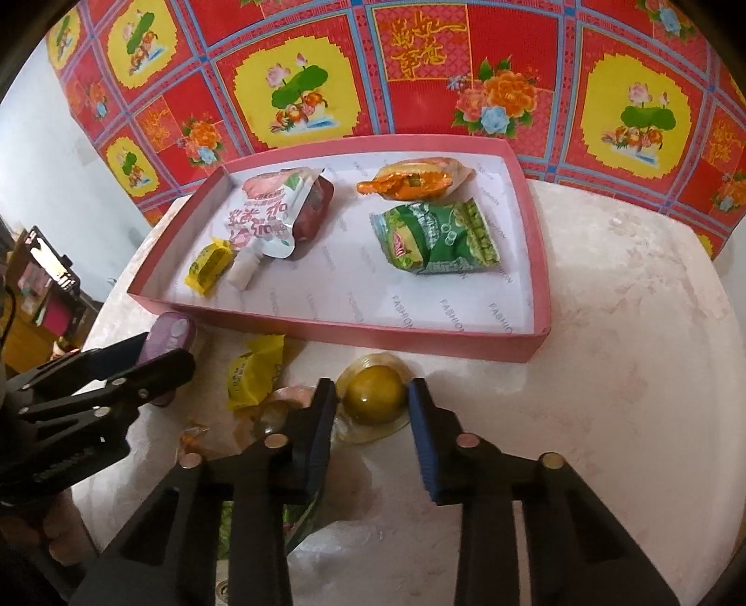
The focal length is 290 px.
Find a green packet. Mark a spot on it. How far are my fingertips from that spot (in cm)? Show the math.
Where the fingertips would meet: at (376, 391), depth ≈ 12.9 cm
Green packet: at (420, 236), depth ≈ 14.3 cm
Ahead = object depth − fingertip depth = 14.3 − 12.9 = 1.4 cm
Right of the fingertips ≈ 2.3 cm
Down from the fingertips ≈ -7.6 cm
Total distance = √(ahead² + right² + down²) = √(1.4² + 2.3² + (-7.6)²) = 8.1 cm
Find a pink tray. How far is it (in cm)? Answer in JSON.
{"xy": [485, 346], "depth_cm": 11.4}
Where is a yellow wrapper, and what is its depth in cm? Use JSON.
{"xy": [252, 375], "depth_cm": 12.7}
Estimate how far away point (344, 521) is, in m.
0.10
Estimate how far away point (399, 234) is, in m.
0.15
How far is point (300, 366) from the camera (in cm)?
14.5
